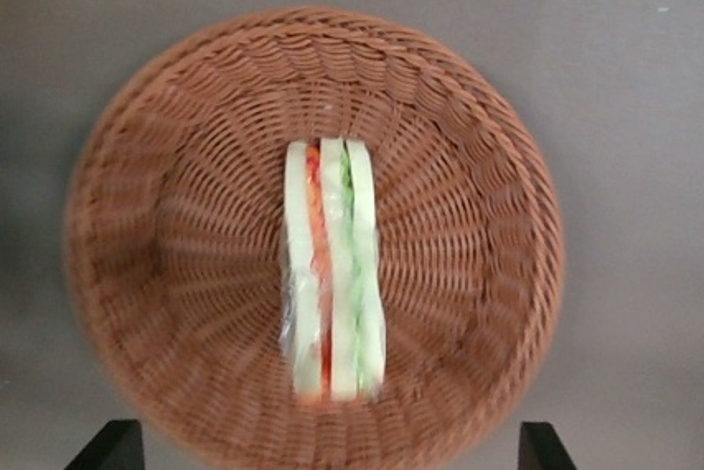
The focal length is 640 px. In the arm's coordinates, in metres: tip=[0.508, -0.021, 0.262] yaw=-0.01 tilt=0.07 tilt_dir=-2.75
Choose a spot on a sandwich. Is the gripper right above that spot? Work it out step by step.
Sandwich: at (332, 271)
Where the gripper would land: (379, 260)
Offset right in the image ≈ -0.024 m
Offset up in the image ≈ -0.002 m
Image right, in the arm's axes = (cos(yaw), sin(yaw)) = (cos(-0.01), sin(-0.01)) = (1.000, -0.010)
Image up, in the arm's axes = (-sin(yaw), cos(yaw)) = (0.010, 1.000)
Move = offset right · image right + offset up · image up = -0.024 · (1.000, -0.010) + (-0.002) · (0.010, 1.000) = (-0.024, -0.002) m
Target = tip + move = (0.508, -0.021) + (-0.024, -0.002) = (0.484, -0.023) m
Length of the move = √((-0.024)² + (-0.002)²) = 0.024 m
Lined up (within 0.02 m)? 0.024 ≥ 0.02, so no
